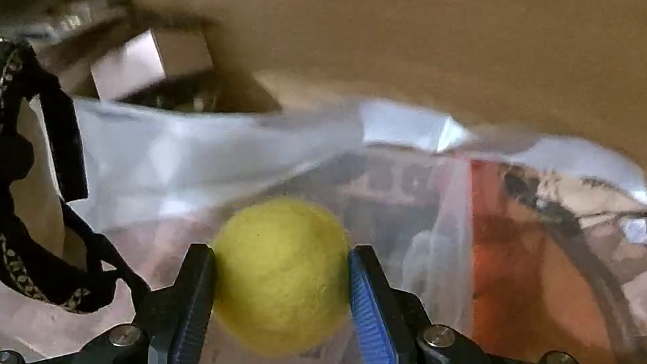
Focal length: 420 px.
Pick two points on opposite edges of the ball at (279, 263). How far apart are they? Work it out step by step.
True size: about 4.5 cm
Opposite edges: (279, 196), (279, 356)
Size in pixels = 356 - 196 = 160 px
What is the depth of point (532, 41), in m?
0.236
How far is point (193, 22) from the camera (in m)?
0.325
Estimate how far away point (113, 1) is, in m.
0.324
